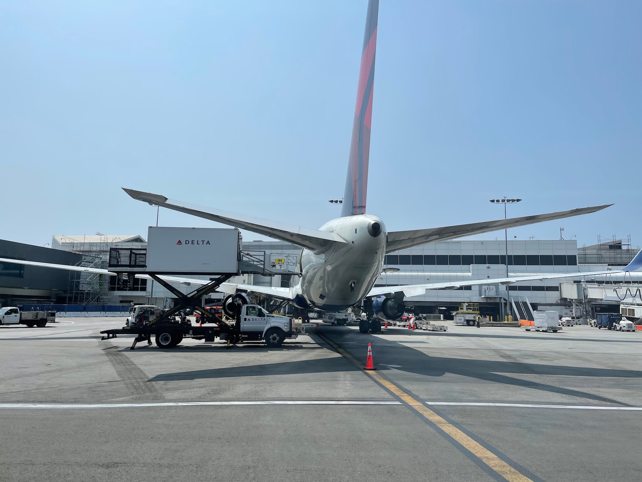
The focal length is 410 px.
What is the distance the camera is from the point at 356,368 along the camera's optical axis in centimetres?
1459

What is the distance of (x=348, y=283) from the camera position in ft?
55.0

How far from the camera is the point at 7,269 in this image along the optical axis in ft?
180

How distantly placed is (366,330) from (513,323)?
29.0 meters

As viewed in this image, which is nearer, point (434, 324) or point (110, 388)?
point (110, 388)

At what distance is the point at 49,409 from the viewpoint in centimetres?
854

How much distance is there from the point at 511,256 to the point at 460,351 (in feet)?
168

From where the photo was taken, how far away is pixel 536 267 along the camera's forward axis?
65250mm

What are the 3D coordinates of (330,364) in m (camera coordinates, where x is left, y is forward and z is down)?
(-0.37, 15.41, 4.64)

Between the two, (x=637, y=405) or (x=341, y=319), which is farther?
(x=341, y=319)

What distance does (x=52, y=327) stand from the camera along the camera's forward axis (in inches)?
1458

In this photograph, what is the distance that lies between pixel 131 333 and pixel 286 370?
10157mm

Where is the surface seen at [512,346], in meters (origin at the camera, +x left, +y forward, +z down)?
(-10.86, 23.23, 6.00)

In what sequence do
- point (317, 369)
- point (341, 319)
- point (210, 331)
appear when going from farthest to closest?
1. point (341, 319)
2. point (210, 331)
3. point (317, 369)

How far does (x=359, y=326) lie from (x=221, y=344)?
760 inches

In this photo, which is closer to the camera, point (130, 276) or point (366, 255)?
point (366, 255)

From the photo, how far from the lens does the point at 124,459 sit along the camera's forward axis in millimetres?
5715

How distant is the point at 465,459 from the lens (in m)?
5.86

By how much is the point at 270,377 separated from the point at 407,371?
15.4 ft

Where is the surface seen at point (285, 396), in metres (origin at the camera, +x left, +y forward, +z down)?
(0.87, 9.97, 3.78)

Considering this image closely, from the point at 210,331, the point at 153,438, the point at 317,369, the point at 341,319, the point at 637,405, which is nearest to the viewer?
the point at 153,438

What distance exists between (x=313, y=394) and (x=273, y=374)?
10.2 ft

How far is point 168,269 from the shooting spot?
19.3 meters
